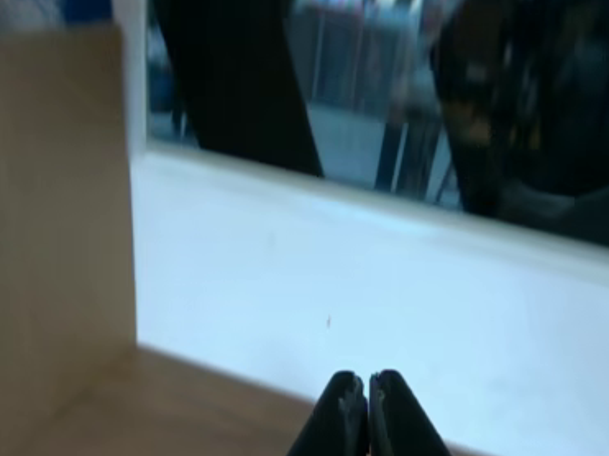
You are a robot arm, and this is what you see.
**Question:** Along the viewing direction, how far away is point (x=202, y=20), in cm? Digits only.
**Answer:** 76.0

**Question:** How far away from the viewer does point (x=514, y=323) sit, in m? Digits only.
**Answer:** 0.733

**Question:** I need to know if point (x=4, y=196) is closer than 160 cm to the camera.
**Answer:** Yes.

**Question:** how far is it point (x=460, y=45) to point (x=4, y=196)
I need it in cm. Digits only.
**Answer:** 57.1

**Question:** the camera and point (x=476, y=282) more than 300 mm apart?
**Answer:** Yes.

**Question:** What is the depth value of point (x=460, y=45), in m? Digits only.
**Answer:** 0.641

